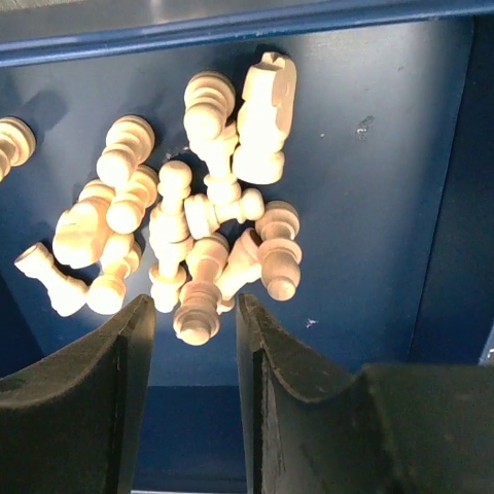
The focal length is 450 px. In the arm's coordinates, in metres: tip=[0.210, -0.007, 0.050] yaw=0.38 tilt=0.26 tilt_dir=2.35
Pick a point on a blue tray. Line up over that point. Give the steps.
Blue tray: at (440, 81)
Going straight down, the gripper lands at: (200, 260)
Offset right in the image ≈ 0.075 m
Offset up in the image ≈ 0.064 m
Image right, in the arm's axes = (cos(yaw), sin(yaw)) = (cos(0.38), sin(0.38)) = (0.929, 0.371)
Image up, in the arm's axes = (-sin(yaw), cos(yaw)) = (-0.371, 0.929)
Move = offset right * image right + offset up * image up = 0.075 * (0.929, 0.371) + 0.064 * (-0.371, 0.929) = (0.046, 0.087) m
Goal = tip + move = (0.210, -0.007) + (0.046, 0.087) = (0.256, 0.080) m
Length of the move = sqrt(0.046^2 + 0.087^2) = 0.098 m
Lined up already (within 0.02 m)? 0.098 >= 0.02, so no
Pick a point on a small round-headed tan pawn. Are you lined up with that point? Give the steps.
Small round-headed tan pawn: at (7, 149)
Going straight down, the gripper lands at: (200, 260)
Offset right in the image ≈ -0.063 m
Offset up in the image ≈ 0.042 m
Image right, in the arm's axes = (cos(yaw), sin(yaw)) = (cos(0.38), sin(0.38)) = (0.929, 0.371)
Image up, in the arm's axes = (-sin(yaw), cos(yaw)) = (-0.371, 0.929)
Move = offset right * image right + offset up * image up = -0.063 * (0.929, 0.371) + 0.042 * (-0.371, 0.929) = (-0.074, 0.016) m
Goal = tip + move = (0.210, -0.007) + (-0.074, 0.016) = (0.136, 0.009) m
Length of the move = sqrt((-0.074)^2 + 0.016^2) = 0.076 m
Lined up (within 0.02 m)? 0.076 >= 0.02, so no
